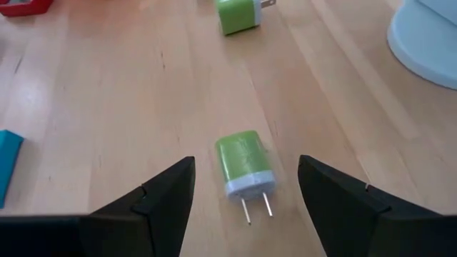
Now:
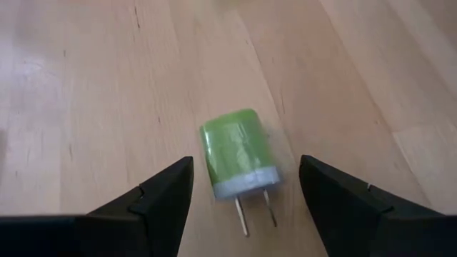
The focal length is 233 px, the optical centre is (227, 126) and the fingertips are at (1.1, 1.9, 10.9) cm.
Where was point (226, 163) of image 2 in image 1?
[232, 168]
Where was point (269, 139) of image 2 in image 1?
[267, 154]
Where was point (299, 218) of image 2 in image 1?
[290, 215]
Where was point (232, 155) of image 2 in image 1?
[238, 162]
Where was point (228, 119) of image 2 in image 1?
[236, 137]
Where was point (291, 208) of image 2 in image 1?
[283, 208]
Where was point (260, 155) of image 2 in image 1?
[260, 163]
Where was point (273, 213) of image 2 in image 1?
[271, 208]
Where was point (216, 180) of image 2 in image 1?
[226, 180]
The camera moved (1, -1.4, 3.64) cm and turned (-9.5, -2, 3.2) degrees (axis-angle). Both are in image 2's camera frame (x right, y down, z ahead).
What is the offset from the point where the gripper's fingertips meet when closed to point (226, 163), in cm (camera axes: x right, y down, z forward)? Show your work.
Match in image 1: (232, 168)
Lens distortion: small
Corrected for the turn = (232, 168) rotated by (9.5, 2, -3.2) degrees = (241, 128)
Disparity in y = 128 - 163 = -35 px
Pixels from centre = 128 - 126 = 2 px
Depth = (focal length * move down - pixels from centre * move ahead) / disparity = (233 * (-1.4) - 2 * 3.64) / (-35) = (-326.2 - 7.28) / (-35) = -333.48 / (-35) = 9.5 cm
Right of the camera = (x - centre x) * depth / focal length = (226 - 227) * 9.5 / 233 = 0.0 cm
Down from the camera = (y - centre y) * depth / focal length = (163 - 126) * 9.5 / 233 = 1.5 cm
Offset = (right, down, depth) - fingertips = (0.0, 1.5, 9.5) - (1.1, 1.9, 10.9) = (-1.1, -0.4, -1.4) cm
If I closed now, would that point be between the fingertips? yes
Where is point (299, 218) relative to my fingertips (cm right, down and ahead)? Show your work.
Match in image 1: (290, 215)
Lens distortion: small
Corrected for the turn = (290, 215) rotated by (9.5, 2, -3.2) degrees = (299, 170)
Disparity in y = 170 - 218 = -48 px
Pixels from centre = 170 - 126 = 44 px
Depth = (focal length * move down - pixels from centre * move ahead) / disparity = (233 * (-1.4) - 44 * 3.64) / (-48) = (-326.2 - 160.16) / (-48) = -486.36 / (-48) = 10.1 cm
Right of the camera = (x - centre x) * depth / focal length = (299 - 227) * 10.1 / 233 = 3.1 cm
Down from the camera = (y - centre y) * depth / focal length = (218 - 126) * 10.1 / 233 = 4.0 cm
Offset = (right, down, depth) - fingertips = (3.1, 4.0, 10.1) - (1.1, 1.9, 10.9) = (2.0, 2.1, -0.8) cm
If I closed now, would that point be between the fingertips? maybe
